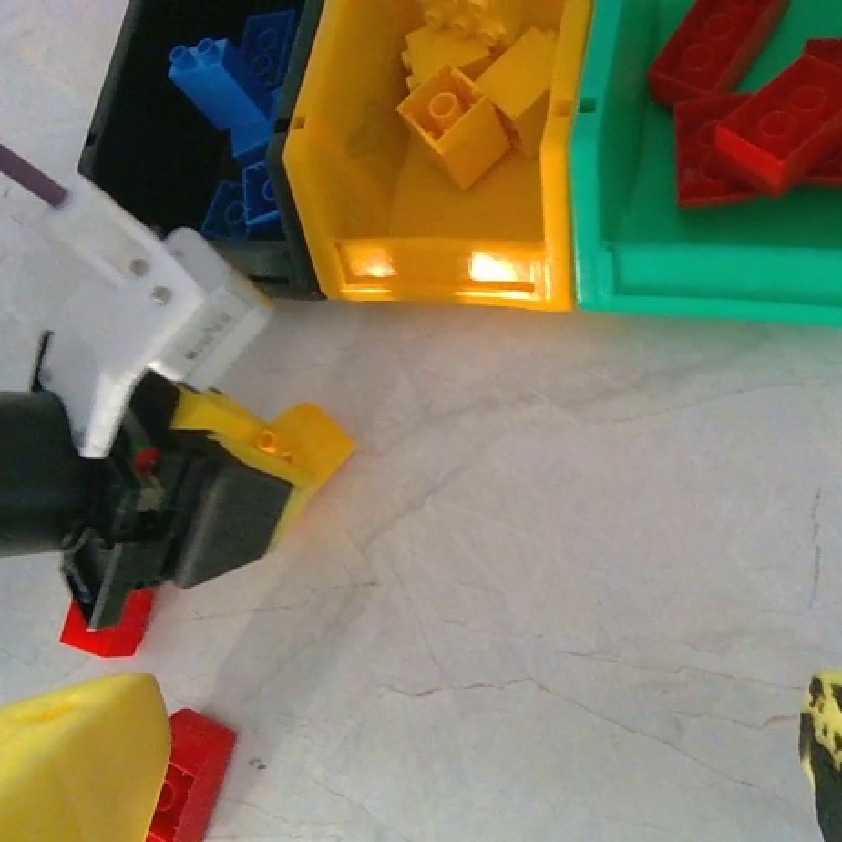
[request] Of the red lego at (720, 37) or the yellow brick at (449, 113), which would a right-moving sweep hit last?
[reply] the red lego
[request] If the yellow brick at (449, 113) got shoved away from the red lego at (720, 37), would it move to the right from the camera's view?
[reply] no
